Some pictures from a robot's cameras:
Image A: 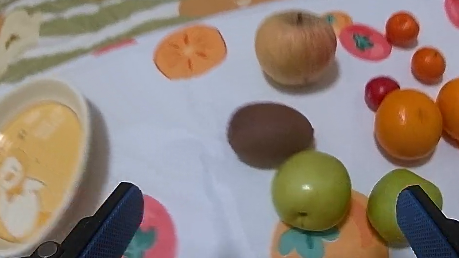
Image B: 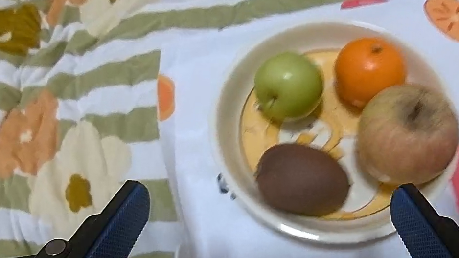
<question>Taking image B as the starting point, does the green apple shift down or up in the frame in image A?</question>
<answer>down</answer>
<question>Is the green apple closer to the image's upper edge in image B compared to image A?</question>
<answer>yes</answer>
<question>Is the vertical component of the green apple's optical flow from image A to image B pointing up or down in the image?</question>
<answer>up</answer>
